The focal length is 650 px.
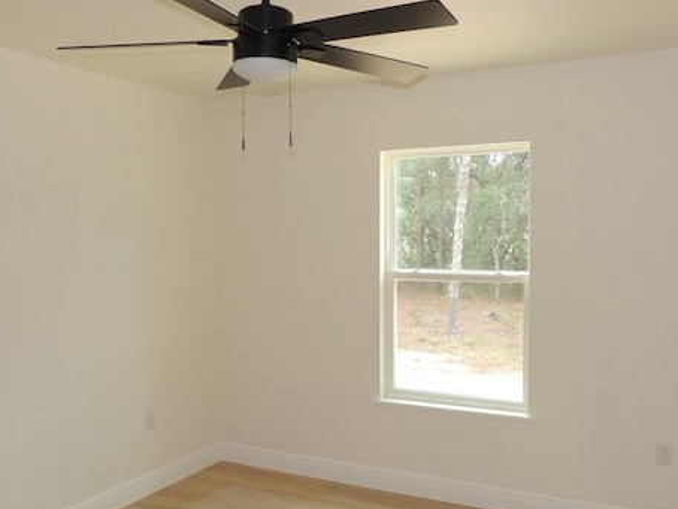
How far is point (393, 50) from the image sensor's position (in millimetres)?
3098

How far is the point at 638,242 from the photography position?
10.7 feet

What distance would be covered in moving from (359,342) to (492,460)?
104cm

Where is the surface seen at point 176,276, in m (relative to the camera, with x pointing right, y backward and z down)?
(-1.04, -4.14, 0.15)

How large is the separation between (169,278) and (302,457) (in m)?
1.45

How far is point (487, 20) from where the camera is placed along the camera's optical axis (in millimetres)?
2718

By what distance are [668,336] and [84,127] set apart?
10.5ft

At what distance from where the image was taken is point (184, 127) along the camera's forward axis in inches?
165

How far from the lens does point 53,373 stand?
10.9ft

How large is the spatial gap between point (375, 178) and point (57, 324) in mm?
1957

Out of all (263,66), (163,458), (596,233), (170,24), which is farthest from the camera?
(163,458)

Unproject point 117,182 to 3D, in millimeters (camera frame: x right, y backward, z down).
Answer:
(-1264, -3706, -407)

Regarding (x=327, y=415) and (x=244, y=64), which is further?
(x=327, y=415)

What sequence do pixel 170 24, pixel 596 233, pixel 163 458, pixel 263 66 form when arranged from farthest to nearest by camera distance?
pixel 163 458 → pixel 596 233 → pixel 170 24 → pixel 263 66

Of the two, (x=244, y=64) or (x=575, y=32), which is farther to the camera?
(x=575, y=32)

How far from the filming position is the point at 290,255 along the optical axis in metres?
4.22

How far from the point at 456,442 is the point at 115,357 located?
6.66 ft

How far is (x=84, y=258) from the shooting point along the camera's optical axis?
3.50m

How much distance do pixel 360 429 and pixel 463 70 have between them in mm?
2222

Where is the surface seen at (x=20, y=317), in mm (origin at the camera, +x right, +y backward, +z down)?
(-1557, -3159, 308)

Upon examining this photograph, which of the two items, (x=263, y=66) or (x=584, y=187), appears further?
(x=584, y=187)

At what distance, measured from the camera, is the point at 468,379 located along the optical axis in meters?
3.82

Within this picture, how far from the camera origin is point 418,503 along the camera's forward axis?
3.71m
